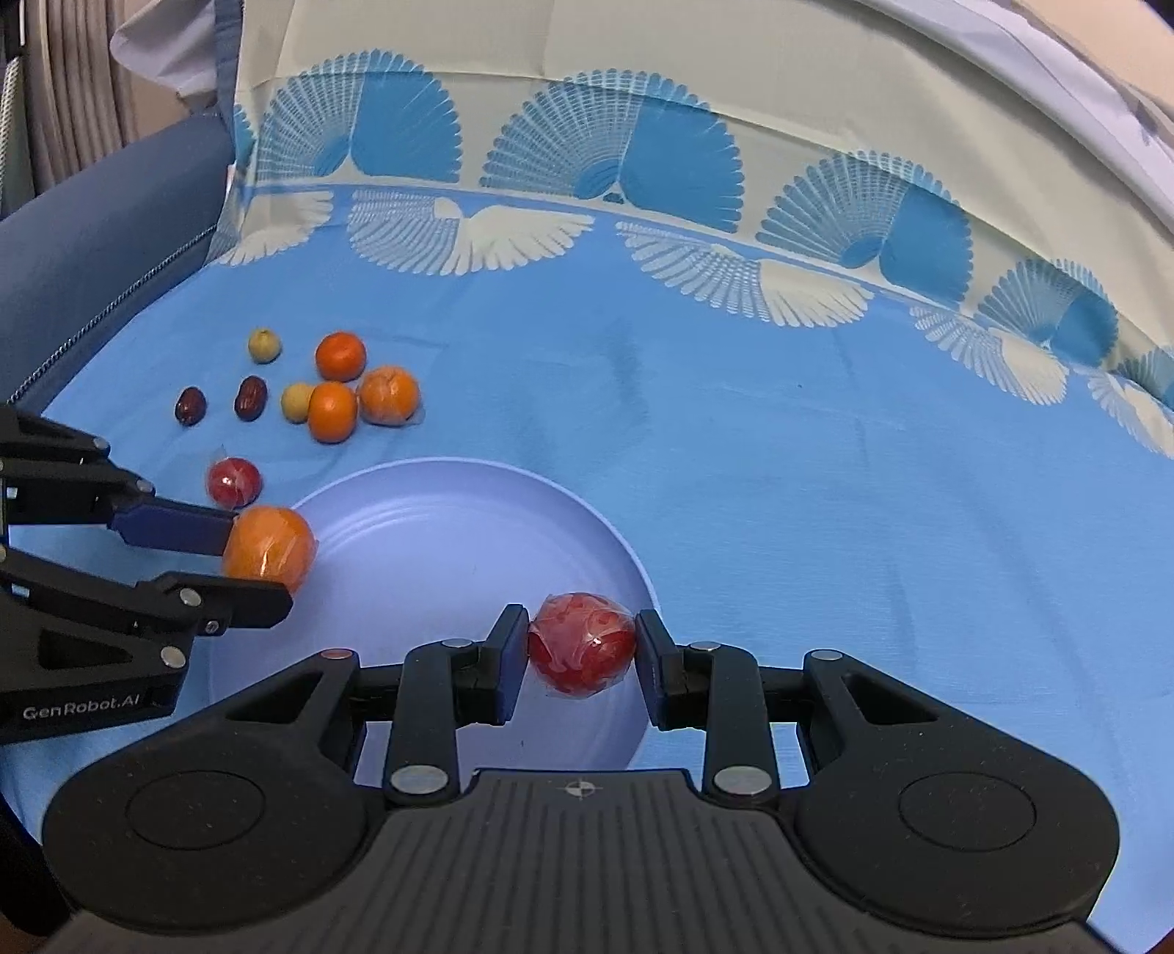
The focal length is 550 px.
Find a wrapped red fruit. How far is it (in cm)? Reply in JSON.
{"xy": [582, 644], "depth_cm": 13.6}
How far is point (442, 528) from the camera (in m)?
0.274
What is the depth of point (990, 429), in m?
0.384
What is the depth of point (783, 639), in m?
0.250
